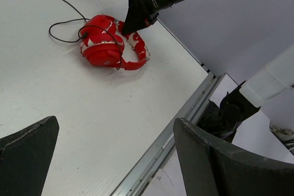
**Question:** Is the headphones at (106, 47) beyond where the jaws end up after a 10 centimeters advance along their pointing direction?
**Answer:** Yes

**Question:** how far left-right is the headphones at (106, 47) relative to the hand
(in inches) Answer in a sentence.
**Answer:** The TCP must translate sideways to align with the headphones at (106, 47), by 1.1 inches to the left.

